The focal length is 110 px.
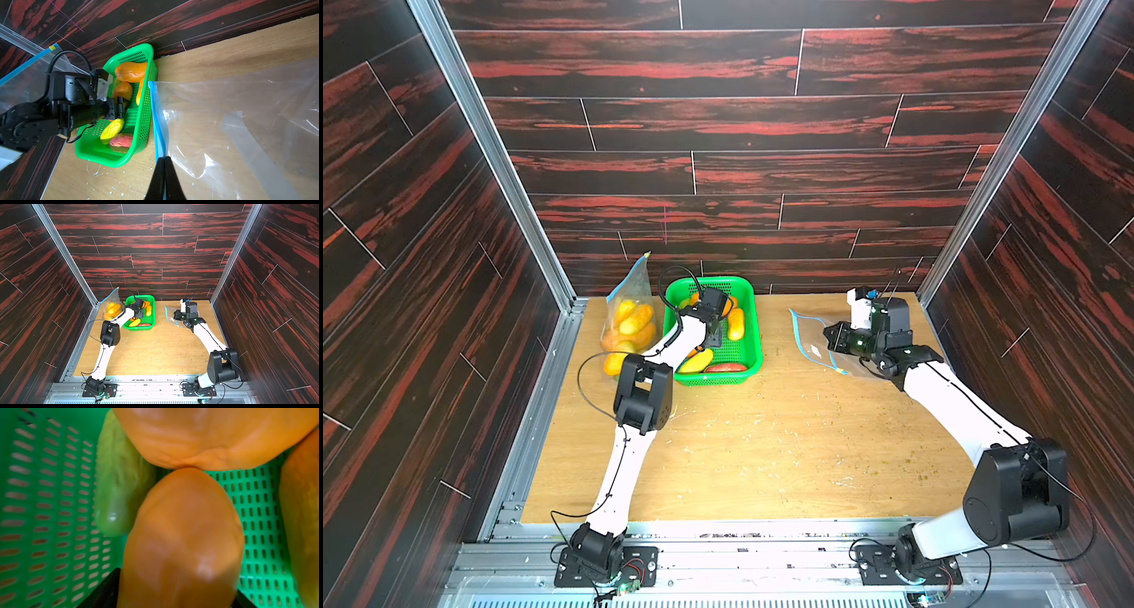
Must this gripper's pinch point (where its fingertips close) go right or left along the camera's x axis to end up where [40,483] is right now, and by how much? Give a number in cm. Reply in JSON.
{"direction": "left", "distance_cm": 10.8}

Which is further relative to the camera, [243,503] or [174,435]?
[243,503]

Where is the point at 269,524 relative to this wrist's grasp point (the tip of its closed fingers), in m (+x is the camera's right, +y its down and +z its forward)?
(0.114, -0.035, 0.025)

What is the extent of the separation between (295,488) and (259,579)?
0.095 meters

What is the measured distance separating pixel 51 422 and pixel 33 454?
0.031 m

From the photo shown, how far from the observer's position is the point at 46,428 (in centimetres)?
9.6

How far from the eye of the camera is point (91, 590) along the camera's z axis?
5.30 inches

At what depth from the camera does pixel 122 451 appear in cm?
9.5

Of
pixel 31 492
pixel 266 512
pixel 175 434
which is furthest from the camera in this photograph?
pixel 266 512

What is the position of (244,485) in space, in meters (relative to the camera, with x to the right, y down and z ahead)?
(0.089, -0.024, 0.123)

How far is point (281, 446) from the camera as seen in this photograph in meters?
0.062

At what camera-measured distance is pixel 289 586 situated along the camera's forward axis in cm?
11.7

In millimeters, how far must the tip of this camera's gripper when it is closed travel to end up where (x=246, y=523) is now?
102

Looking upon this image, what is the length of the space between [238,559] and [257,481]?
0.318 ft

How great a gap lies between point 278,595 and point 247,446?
15.1 centimetres

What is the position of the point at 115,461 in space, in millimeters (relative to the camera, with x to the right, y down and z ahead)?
(-41, -38, 95)

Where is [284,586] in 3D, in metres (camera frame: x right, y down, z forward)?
(0.128, 0.077, 0.118)

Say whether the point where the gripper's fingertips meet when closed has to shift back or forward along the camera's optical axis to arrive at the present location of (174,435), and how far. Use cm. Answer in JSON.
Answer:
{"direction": "back", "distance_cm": 3.6}

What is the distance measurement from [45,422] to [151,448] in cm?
10.2

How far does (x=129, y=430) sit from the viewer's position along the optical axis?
0.064m

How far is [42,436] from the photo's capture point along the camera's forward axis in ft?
0.311

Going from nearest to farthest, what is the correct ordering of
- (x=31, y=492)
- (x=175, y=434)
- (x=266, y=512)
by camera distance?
(x=175, y=434)
(x=31, y=492)
(x=266, y=512)

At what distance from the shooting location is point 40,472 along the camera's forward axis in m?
0.097

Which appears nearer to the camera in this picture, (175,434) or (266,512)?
(175,434)

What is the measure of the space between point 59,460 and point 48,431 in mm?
22

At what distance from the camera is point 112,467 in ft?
0.311

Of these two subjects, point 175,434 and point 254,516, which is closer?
point 175,434
